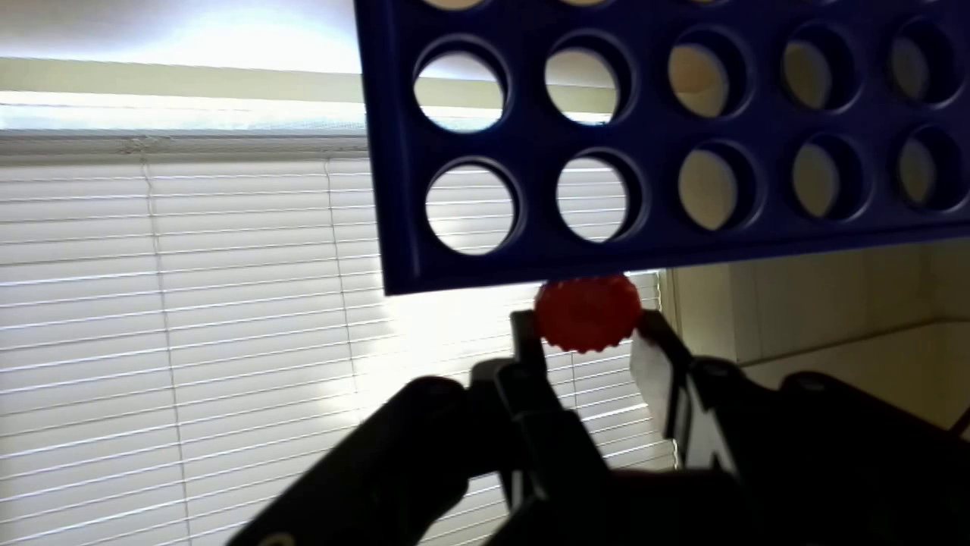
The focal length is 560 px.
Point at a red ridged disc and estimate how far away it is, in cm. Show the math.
Position in the image: (586, 313)
Edge pixels: (535, 320), (642, 310)
Span in the image = √((642 − 535)² + (320 − 310)²) = 107 px
Real span ≈ 3.1 cm
Distance from the camera = focal length × real span / span in the image = 560 × 3.1 / 107 = 16.2 cm
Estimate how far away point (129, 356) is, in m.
0.611
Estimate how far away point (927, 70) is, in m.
0.173
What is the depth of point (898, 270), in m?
1.053
